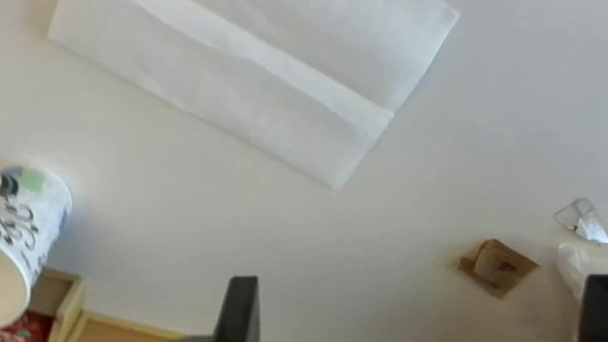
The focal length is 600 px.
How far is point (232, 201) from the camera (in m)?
0.48
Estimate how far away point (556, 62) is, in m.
0.41
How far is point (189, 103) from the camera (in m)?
0.44
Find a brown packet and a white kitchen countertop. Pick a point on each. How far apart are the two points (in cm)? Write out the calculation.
Brown packet: pixel (498, 267), depth ≈ 49.1 cm
White kitchen countertop: pixel (223, 242), depth ≈ 49.7 cm
Gap in the image plane ≈ 22.5 cm
Depth gap = 49.7 - 49.1 = 0.6 cm
Distance = √(gap in the image plane² + depth gap²) = √(22.5² + 0.6²) = 22.5 cm
